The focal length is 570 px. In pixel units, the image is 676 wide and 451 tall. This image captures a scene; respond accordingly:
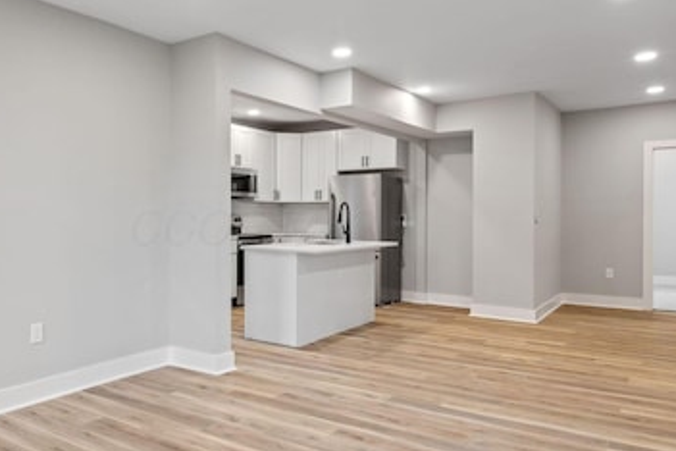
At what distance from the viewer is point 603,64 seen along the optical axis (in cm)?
576

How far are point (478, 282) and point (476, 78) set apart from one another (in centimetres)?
245

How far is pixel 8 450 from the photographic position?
267 cm

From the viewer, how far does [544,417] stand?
3599 millimetres

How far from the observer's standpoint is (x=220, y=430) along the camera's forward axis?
3.10 meters

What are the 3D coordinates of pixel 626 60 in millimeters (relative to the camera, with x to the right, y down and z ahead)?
(2567, -1498, 5637)

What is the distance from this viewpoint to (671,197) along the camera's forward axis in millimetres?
10266

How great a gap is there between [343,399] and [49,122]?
2.66 m

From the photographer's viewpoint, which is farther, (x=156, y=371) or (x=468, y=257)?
(x=468, y=257)

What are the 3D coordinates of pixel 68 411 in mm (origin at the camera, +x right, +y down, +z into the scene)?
(-1655, 1140, 3265)

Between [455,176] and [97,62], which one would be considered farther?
[455,176]

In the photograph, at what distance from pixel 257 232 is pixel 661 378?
204 inches

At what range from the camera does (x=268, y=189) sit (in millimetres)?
8025

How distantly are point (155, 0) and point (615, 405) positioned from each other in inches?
154

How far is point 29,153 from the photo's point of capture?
3.38m

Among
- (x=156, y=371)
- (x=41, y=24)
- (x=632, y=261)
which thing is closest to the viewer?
(x=41, y=24)

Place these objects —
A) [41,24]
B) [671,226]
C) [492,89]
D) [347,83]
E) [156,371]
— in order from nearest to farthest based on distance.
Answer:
[41,24] < [156,371] < [347,83] < [492,89] < [671,226]

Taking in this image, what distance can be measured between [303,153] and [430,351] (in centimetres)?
386

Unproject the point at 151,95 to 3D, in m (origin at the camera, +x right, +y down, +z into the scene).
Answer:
(-1.48, -1.02, 4.29)

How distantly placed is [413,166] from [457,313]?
2109 millimetres

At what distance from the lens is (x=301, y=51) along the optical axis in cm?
481

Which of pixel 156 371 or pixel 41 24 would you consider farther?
pixel 156 371

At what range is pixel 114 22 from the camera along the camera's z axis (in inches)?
154
